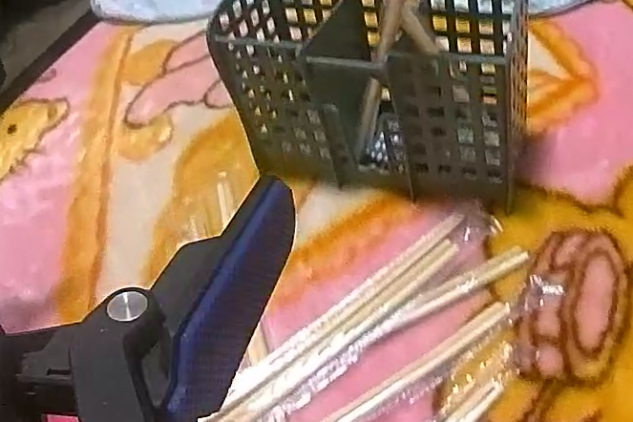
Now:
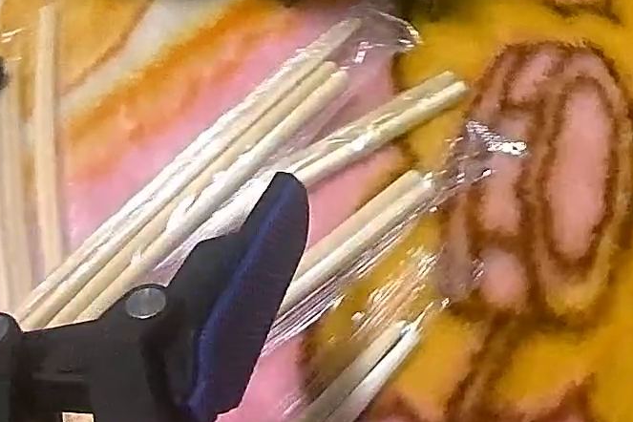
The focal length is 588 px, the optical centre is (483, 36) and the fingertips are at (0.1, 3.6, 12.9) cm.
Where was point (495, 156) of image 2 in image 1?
[546, 294]
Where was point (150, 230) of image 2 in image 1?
[333, 337]
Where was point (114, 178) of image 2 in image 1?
[300, 305]
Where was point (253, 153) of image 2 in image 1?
[400, 294]
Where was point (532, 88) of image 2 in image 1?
[567, 256]
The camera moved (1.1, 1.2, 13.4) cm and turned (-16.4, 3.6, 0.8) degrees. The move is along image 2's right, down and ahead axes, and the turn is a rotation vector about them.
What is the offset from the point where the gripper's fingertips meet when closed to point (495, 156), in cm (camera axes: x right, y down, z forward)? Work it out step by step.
In image 1: (546, 294)
Lens distortion: too large to triangulate
Depth ≈ 17.3 cm
Right of the camera = (x - centre x) · depth / focal length = (495 - 483) · 17.3 / 588 = 0.4 cm
Down from the camera = (y - centre y) · depth / focal length = (156 - 36) · 17.3 / 588 = 3.5 cm
Offset = (right, down, depth) - fingertips = (0.4, 3.5, 17.3) - (0.1, 3.6, 12.9) = (0.3, -0.1, 4.4) cm
Would the fingertips close on that exact spot? no
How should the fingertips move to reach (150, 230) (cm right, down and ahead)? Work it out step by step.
In image 1: (333, 337)
Lens distortion: too large to triangulate
Depth ≈ 15.0 cm
Right of the camera ≈ -10.1 cm
Down from the camera ≈ 5.9 cm
Offset = (right, down, depth) - fingertips = (-10.1, 5.9, 15.0) - (0.1, 3.6, 12.9) = (-10.2, 2.3, 2.1) cm
Would the fingertips close on that exact spot? no
